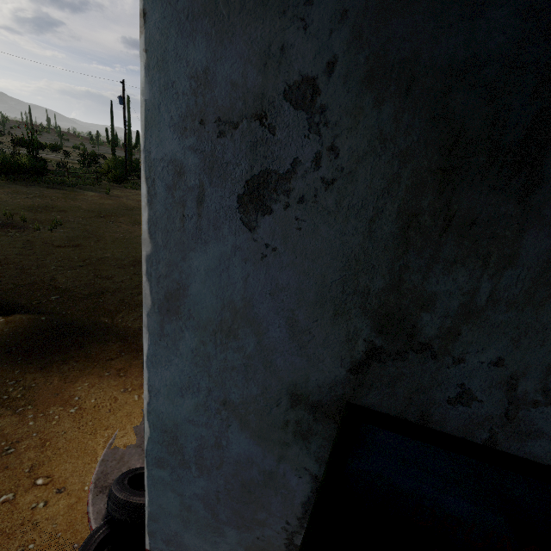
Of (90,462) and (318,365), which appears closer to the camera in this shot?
(318,365)

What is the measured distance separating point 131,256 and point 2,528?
7.71 metres

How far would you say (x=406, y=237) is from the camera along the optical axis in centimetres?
89

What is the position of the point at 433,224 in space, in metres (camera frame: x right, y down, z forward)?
(0.49, -0.16, 0.86)

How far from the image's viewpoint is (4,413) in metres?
3.47

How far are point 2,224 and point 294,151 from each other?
44.8 ft

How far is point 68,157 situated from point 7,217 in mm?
47402

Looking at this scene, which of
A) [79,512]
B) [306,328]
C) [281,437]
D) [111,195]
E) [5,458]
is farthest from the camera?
[111,195]

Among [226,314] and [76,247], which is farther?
[76,247]

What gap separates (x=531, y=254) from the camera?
82cm

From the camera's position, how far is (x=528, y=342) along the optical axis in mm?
894

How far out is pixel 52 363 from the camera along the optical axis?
436 cm

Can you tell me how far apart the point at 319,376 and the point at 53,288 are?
24.8ft

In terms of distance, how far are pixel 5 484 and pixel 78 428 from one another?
74 cm

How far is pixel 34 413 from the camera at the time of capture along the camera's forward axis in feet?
11.6

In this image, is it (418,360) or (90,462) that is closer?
(418,360)

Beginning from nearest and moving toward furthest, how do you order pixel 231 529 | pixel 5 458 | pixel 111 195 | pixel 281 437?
pixel 281 437 → pixel 231 529 → pixel 5 458 → pixel 111 195

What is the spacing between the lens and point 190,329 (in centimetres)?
124

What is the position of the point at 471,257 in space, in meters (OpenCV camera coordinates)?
(0.61, -0.06, 0.86)

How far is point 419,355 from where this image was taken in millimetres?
1000

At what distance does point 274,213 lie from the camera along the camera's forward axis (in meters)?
0.98

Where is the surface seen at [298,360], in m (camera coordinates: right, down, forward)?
(0.09, 0.35, 1.14)

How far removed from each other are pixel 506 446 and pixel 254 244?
3.93 feet
